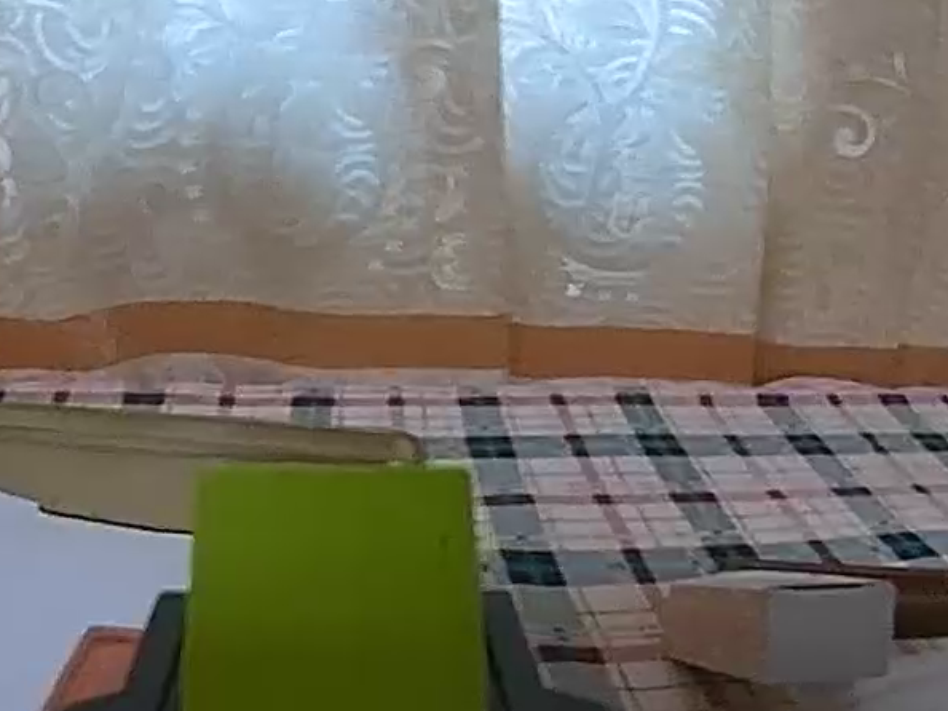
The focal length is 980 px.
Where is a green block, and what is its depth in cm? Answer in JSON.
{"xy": [337, 590], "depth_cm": 10.0}
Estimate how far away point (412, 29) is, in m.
0.447
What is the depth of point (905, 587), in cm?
29.5
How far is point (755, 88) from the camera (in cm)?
46.1
